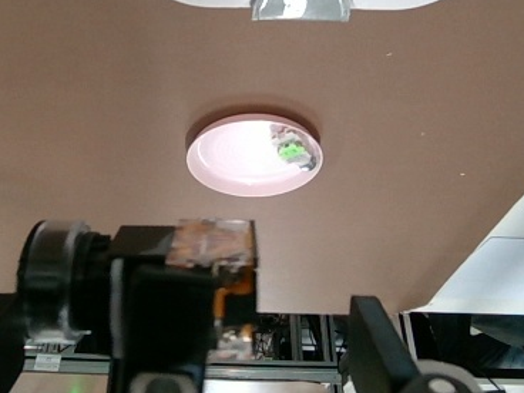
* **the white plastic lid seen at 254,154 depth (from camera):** 74.4 centimeters.
